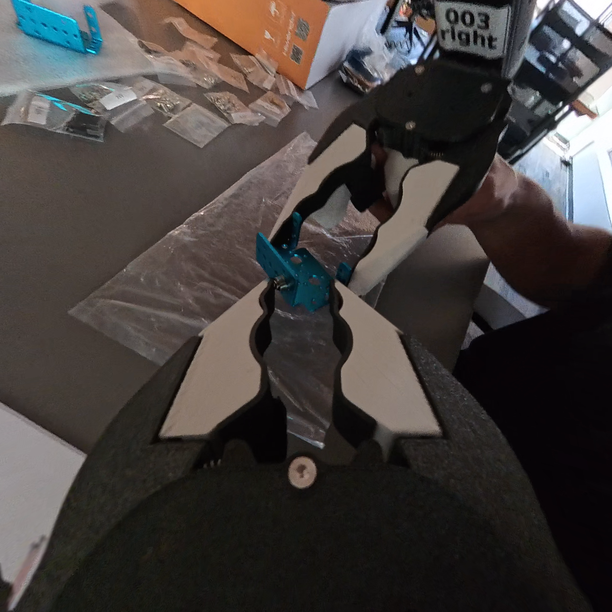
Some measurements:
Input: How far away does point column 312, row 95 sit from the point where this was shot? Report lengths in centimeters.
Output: Approx. 37.5 cm.
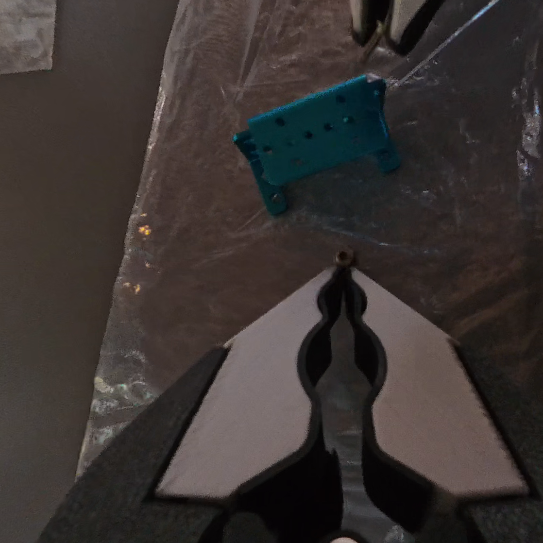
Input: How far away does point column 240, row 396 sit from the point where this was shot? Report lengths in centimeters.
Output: Approx. 8.2 cm.
